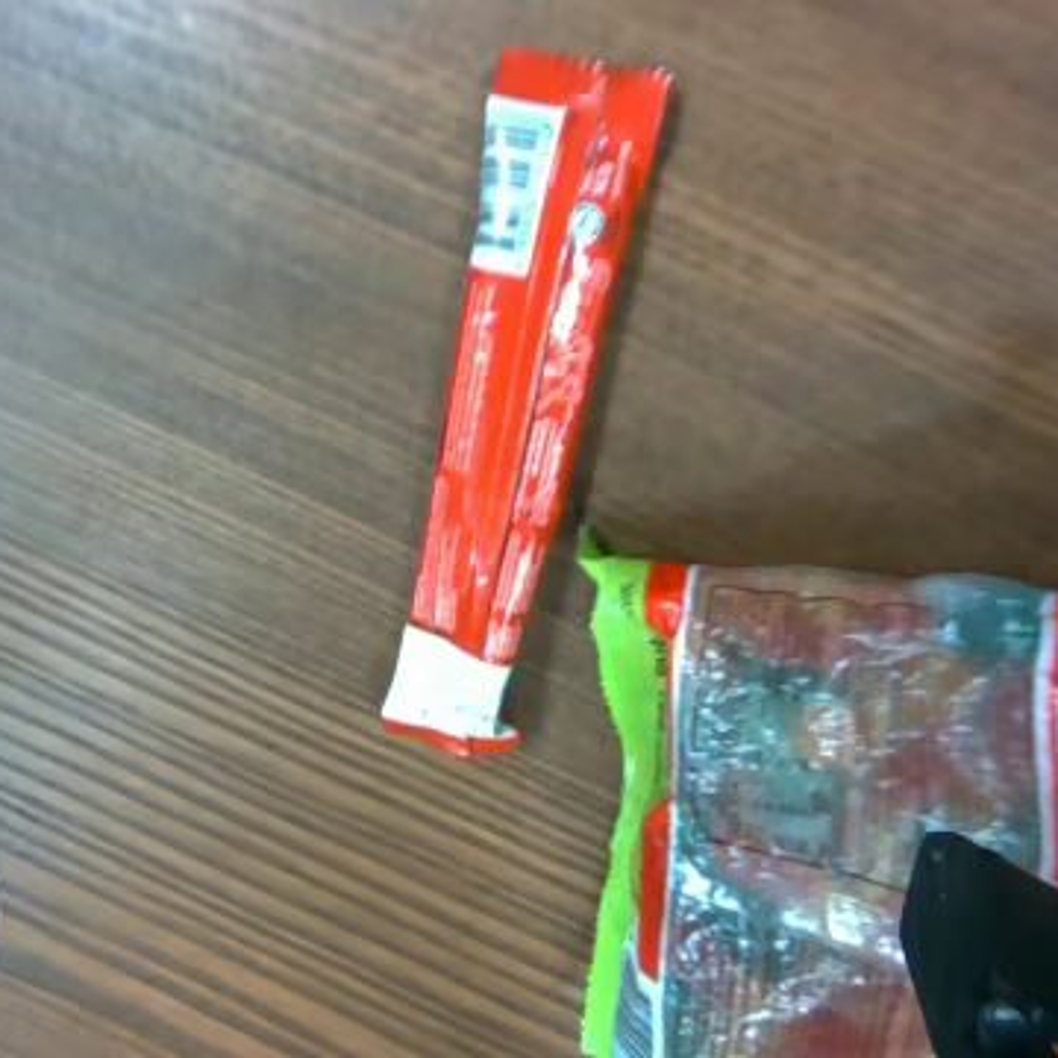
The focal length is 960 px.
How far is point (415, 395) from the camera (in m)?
0.21
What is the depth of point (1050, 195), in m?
0.18
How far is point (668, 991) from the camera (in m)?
0.20
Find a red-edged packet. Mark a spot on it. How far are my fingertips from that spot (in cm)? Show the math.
Where the fingertips would meet: pixel (444, 877), depth ≈ 9.5 cm
Red-edged packet: pixel (577, 107), depth ≈ 18.6 cm
Forward = object depth - fingertip depth = 18.6 - 9.5 = 9.1 cm
Right of the fingertips ≈ 2.6 cm
Down from the fingertips ≈ -11.7 cm
Straight-line distance = √(forward² + right² + down²) = √(9.1² + 2.6² + (-11.7)²) = 15.0 cm
